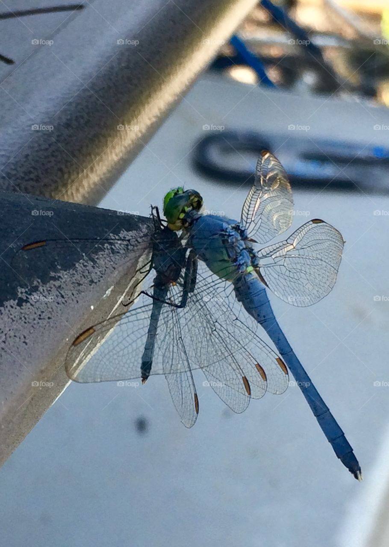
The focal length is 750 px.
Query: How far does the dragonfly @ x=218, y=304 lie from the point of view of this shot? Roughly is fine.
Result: 10 centimeters
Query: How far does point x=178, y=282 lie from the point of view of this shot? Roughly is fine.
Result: 9 centimeters
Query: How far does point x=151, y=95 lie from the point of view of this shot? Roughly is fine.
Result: 9 centimeters
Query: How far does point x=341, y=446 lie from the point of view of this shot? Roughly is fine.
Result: 10 centimeters
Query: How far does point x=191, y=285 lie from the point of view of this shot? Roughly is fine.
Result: 9 centimeters
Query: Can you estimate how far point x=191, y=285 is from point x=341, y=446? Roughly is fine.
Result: 3 centimeters
